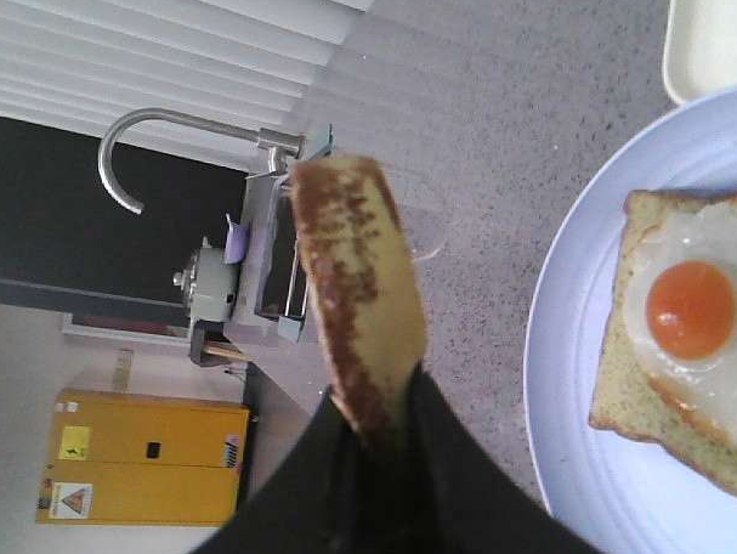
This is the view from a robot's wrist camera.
What's the distance from my viewpoint to pixel (690, 17)? Answer in centimeters. Just the number.

29.2

What's the distance from my viewpoint to pixel (720, 419)? Answer in centimeters. Just the number.

21.3

What's the distance from my viewpoint to pixel (287, 159)? Answer in centimeters. Just the number.

125.6

